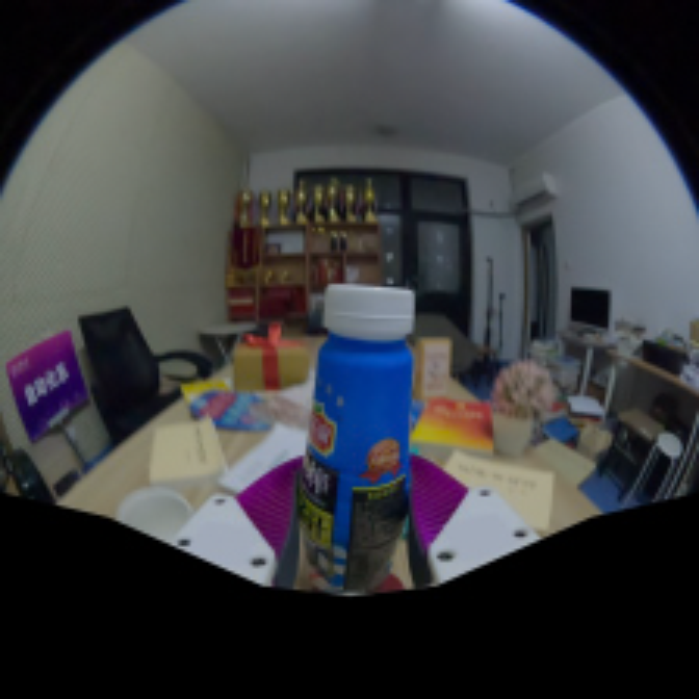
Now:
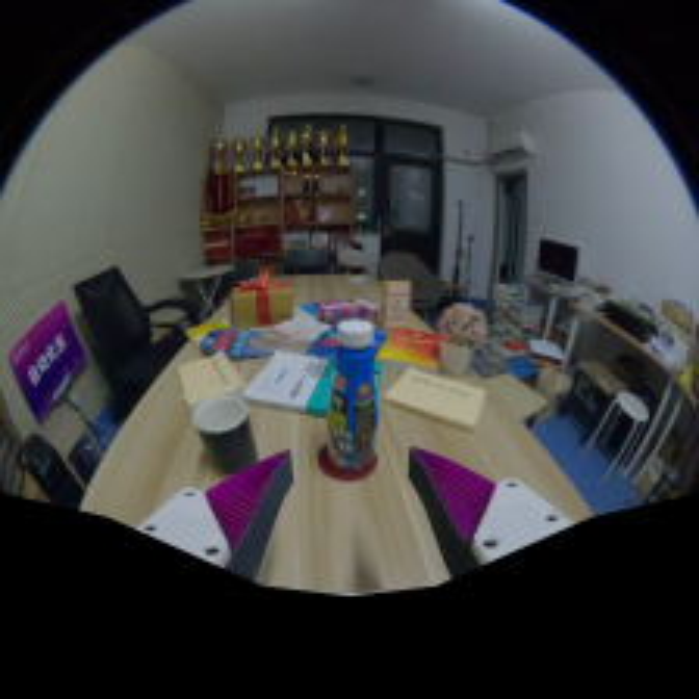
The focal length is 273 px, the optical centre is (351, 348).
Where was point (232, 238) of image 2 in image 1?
[257, 296]
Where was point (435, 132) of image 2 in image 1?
[460, 185]
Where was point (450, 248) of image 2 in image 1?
[481, 308]
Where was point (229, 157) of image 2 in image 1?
[255, 210]
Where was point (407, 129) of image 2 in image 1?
[432, 183]
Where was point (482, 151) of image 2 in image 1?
[506, 201]
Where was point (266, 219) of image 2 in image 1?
[292, 279]
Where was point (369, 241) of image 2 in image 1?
hidden
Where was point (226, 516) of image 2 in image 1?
on the gripper
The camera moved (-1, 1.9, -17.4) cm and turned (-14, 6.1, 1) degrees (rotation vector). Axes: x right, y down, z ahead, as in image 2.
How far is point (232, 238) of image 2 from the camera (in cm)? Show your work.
Match in image 1: (257, 296)
Lens distortion: too large to triangulate
Depth by eye: about 293.3 cm
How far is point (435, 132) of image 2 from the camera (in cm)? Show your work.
Match in image 1: (460, 185)
Lens distortion: too large to triangulate
Depth by eye: about 285.2 cm
